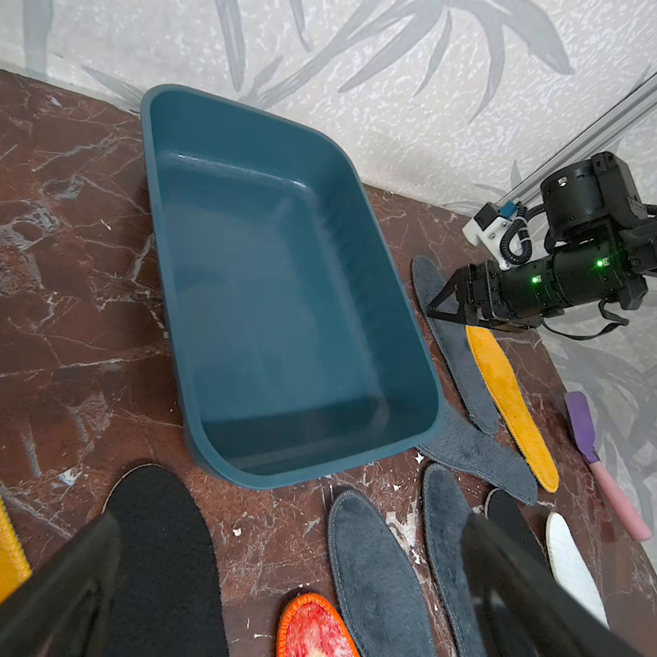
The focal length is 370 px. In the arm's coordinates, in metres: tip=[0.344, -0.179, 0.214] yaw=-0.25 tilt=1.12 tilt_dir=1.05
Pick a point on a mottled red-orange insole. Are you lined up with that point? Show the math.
Mottled red-orange insole: at (312, 630)
Where the gripper would land, going straight down: (144, 564)
Error right in the image ≈ 0.126 m
Error up in the image ≈ -0.037 m
Image right, in the arm's axes = (cos(yaw), sin(yaw)) = (cos(-0.25), sin(-0.25)) = (0.969, -0.247)
Image up, in the arm's axes = (-sin(yaw), cos(yaw)) = (0.247, 0.969)
Move = error right · image right + error up · image up = 0.126 · (0.969, -0.247) + (-0.037) · (0.247, 0.969) = (0.113, -0.067) m
Target = tip + move = (0.344, -0.179) + (0.113, -0.067) = (0.457, -0.246) m
Distance to move = √(0.113² + (-0.067)²) = 0.131 m
Lined up (within 0.02 m)? 0.131 ≥ 0.02, so no
